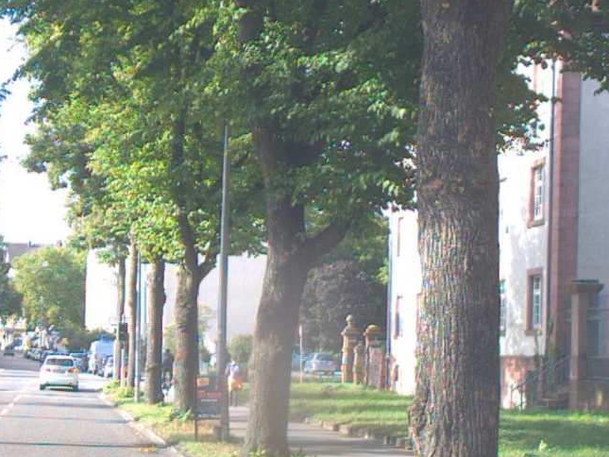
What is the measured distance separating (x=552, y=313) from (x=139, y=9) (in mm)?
21812

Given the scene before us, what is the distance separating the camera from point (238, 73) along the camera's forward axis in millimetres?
20279

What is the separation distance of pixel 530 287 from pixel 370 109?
3101cm

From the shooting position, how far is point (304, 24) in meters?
21.4

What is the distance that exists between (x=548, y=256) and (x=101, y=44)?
882 inches

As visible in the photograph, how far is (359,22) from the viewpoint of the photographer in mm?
21288

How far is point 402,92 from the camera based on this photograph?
19.5 m

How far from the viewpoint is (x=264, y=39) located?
20.7 meters

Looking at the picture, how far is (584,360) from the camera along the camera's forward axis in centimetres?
4545

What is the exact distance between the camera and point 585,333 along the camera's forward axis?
45507 mm

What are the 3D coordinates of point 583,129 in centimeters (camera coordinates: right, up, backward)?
(838, 281, -4807)

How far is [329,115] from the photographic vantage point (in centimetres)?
2059

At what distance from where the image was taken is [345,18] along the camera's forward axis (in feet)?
69.9

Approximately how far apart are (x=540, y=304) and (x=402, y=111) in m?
31.8

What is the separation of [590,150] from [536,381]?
6.98m

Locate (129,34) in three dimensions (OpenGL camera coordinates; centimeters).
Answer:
(-341, 360, -2982)

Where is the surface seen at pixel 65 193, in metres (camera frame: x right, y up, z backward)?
(-9.05, 1.30, -57.60)
